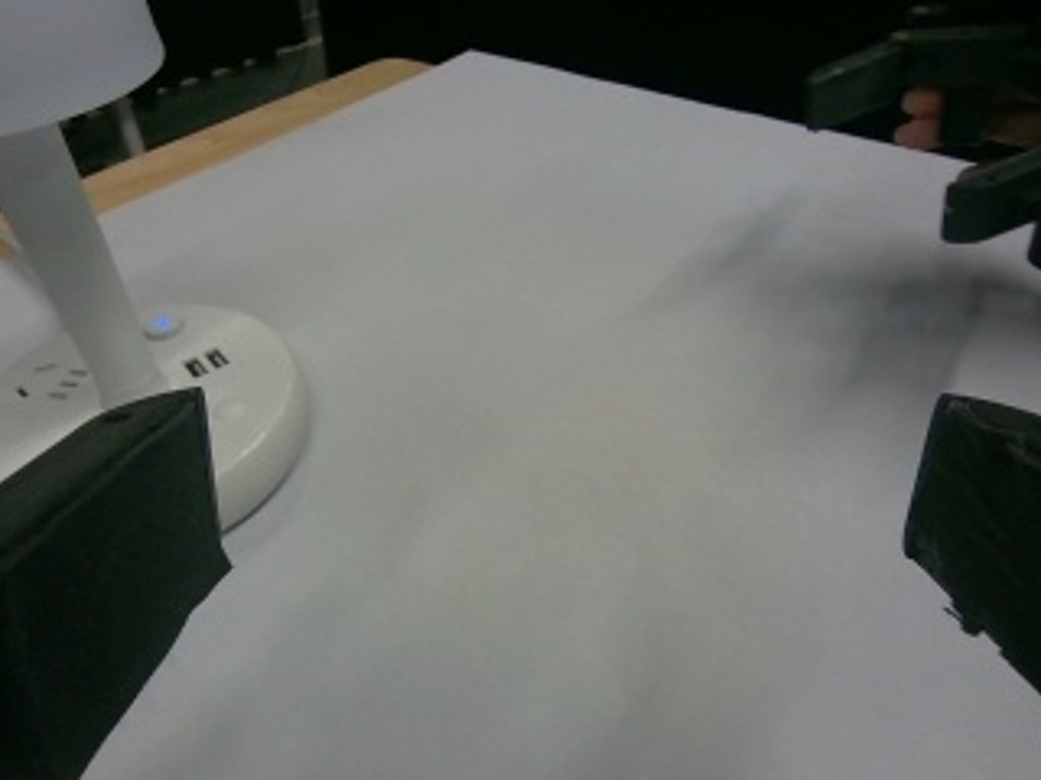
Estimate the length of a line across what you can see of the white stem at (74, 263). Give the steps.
Physical size ≈ 2.1 cm
Edges: (40, 278), (108, 249)
Size in pixels = sqrt((108 - 40)^2 + (278 - 249)^2) = 74 px
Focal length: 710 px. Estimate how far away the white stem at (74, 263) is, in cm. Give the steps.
Depth = focal length * physical size / size in pixels = 710 * 2.1 / 74 = 20.1 cm
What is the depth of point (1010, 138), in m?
0.297
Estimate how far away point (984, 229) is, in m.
0.236
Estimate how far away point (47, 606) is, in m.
0.061
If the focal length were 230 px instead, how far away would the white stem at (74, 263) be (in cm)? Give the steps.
Depth = focal length * physical size / size in pixels = 230 * 2.1 / 74 = 6.5 cm
